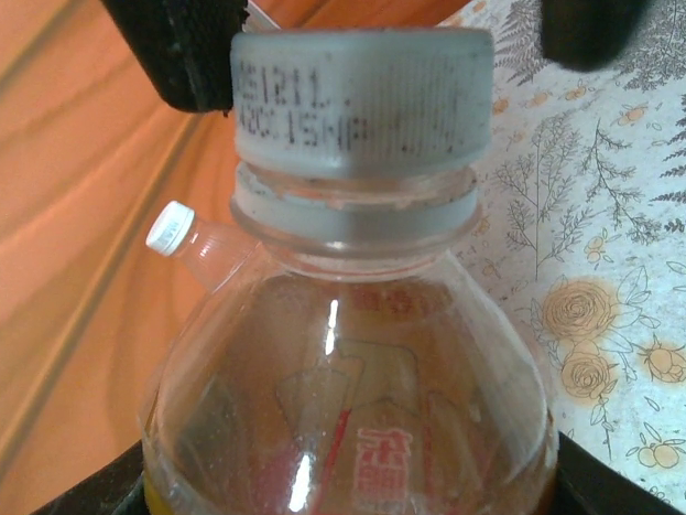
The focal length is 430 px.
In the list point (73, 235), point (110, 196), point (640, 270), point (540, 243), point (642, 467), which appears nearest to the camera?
point (642, 467)

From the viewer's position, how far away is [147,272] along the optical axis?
57.3cm

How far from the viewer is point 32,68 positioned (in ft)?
1.692

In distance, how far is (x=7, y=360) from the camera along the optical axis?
45.9 centimetres

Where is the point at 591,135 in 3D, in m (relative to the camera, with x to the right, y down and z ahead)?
(0.187, -0.092, 0.320)

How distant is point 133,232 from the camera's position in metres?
0.570

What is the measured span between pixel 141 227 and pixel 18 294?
0.523 ft

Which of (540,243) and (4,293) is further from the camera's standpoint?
(4,293)

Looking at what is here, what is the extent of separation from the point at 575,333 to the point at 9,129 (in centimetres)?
60.6

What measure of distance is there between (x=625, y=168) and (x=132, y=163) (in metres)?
0.567

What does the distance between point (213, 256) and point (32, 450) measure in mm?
342

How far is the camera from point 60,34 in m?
0.542

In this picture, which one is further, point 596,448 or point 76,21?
point 76,21

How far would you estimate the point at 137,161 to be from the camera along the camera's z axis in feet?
1.927

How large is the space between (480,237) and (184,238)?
23.2cm

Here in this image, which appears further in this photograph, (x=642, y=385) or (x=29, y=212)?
(x=29, y=212)

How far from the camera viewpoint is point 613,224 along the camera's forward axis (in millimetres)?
273

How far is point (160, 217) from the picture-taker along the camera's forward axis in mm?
321

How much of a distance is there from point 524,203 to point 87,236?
500mm

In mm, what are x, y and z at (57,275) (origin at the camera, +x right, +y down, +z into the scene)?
(-336, 21, 504)

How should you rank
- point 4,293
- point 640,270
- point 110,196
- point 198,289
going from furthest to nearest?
1. point 198,289
2. point 110,196
3. point 4,293
4. point 640,270

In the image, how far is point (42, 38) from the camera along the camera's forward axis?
20.77 inches

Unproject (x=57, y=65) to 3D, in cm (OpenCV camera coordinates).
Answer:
(-35.8, -24.1, 53.5)
